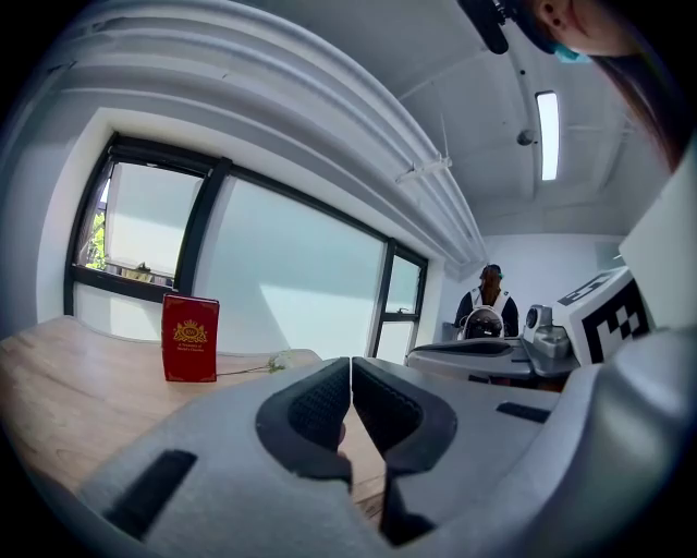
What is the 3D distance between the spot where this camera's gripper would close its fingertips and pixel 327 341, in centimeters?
145.4

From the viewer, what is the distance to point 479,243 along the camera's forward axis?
73.22 inches

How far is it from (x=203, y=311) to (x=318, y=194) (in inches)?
43.07

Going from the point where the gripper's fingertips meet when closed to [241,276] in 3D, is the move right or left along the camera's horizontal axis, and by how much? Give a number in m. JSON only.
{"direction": "left", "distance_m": 0.734}

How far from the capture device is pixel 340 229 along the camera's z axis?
1.471m

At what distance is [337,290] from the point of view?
1.487m

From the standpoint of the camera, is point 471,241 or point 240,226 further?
point 471,241

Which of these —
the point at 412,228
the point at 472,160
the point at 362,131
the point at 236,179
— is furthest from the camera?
the point at 472,160

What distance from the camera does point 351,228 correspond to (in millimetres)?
1548

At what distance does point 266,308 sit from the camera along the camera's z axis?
1112 millimetres

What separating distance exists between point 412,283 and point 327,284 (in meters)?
1.366

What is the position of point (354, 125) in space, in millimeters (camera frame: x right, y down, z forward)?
(33, -834, 709)

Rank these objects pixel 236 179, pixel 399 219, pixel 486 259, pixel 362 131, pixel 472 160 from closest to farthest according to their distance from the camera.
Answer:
pixel 362 131 < pixel 236 179 < pixel 399 219 < pixel 472 160 < pixel 486 259

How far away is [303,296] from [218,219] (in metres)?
0.833

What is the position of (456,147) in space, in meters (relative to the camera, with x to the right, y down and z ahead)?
(1.543, -1.857, 1.718)

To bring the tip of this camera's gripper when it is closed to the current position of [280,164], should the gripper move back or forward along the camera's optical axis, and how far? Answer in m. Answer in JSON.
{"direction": "forward", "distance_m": 0.726}

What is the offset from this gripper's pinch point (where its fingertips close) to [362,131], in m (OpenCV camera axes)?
(0.069, -0.879, 0.631)

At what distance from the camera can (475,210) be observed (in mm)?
2756

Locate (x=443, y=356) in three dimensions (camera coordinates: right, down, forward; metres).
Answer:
(0.076, 0.063, 0.112)

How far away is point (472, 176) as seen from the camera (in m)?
2.131

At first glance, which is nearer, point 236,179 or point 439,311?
point 236,179

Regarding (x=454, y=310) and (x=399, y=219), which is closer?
(x=399, y=219)

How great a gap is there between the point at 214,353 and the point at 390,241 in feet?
5.880

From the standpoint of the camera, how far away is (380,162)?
0.985m

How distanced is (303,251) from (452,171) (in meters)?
2.783

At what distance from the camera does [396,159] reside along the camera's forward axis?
92.3cm

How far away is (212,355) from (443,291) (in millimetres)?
2615
